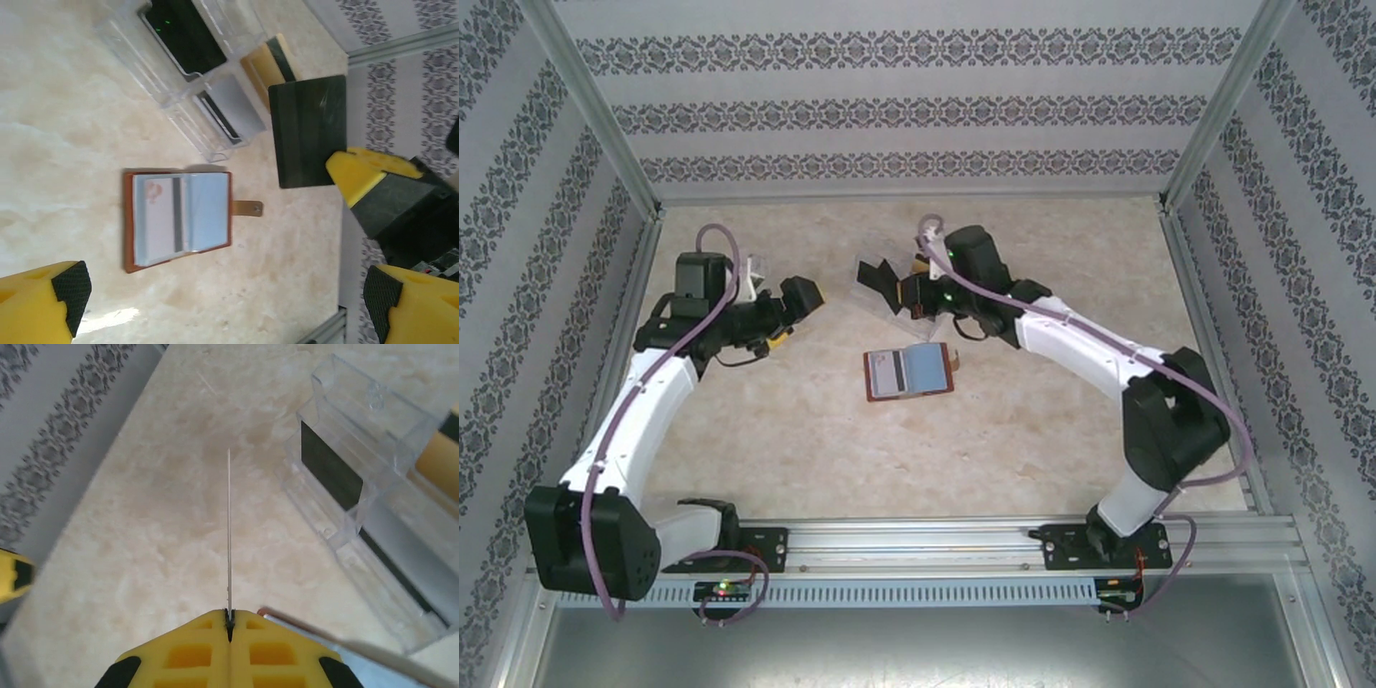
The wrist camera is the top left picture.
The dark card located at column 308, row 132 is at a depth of 21.3 centimeters.
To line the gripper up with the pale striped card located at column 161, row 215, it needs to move 7.1 centimeters to the left.
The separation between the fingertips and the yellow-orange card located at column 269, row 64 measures 28.0 centimeters.
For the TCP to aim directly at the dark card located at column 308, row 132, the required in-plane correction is 6.2 centimeters to the right and 0.7 centimeters up.
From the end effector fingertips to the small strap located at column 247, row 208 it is 29.6 centimeters.
